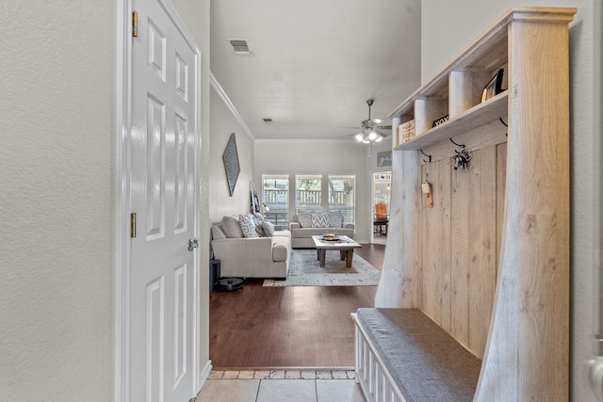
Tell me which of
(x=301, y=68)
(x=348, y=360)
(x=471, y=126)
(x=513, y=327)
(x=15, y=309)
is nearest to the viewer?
(x=15, y=309)

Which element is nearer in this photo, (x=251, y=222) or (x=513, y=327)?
(x=513, y=327)

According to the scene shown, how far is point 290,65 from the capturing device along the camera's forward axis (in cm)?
395

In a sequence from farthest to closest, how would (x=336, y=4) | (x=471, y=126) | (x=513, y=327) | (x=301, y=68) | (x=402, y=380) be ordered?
1. (x=301, y=68)
2. (x=336, y=4)
3. (x=471, y=126)
4. (x=402, y=380)
5. (x=513, y=327)

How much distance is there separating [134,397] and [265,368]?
3.63ft

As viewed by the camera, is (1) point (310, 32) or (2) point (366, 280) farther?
(2) point (366, 280)

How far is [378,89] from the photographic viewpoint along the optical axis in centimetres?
484

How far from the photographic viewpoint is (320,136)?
8406mm

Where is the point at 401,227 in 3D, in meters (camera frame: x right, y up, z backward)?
(0.65, -0.17, -2.07)

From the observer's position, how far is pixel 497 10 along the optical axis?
4.40ft

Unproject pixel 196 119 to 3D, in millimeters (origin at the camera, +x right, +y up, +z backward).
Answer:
(-638, 498, -1938)

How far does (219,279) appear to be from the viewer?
174 inches

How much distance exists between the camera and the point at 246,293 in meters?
3.96

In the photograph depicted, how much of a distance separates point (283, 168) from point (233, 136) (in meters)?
3.05

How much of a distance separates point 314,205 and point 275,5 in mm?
6348

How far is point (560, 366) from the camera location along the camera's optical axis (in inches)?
38.5

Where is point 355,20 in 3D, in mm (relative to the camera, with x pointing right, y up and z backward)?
(507, 1691, -2984)

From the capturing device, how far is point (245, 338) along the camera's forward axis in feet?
8.79

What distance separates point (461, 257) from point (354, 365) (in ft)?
3.59

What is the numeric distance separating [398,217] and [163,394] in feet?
5.28

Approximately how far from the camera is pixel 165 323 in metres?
1.53

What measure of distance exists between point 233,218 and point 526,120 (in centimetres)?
423

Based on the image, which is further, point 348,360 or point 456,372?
point 348,360
